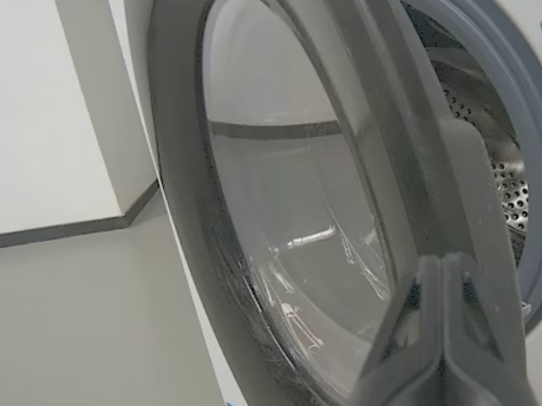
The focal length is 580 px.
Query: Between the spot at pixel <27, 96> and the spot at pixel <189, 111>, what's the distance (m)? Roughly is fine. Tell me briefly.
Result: ~1.3 meters
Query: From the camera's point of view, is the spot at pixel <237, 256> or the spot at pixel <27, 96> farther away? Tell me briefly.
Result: That would be the spot at pixel <27, 96>.
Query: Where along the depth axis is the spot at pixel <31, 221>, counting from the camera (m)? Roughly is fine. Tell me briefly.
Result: Looks like 1.7 meters.
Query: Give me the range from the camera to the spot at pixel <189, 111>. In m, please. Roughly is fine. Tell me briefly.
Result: Its depth is about 0.5 meters.
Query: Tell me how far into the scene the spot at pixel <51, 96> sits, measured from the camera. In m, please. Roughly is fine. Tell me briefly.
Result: Approximately 1.6 meters.
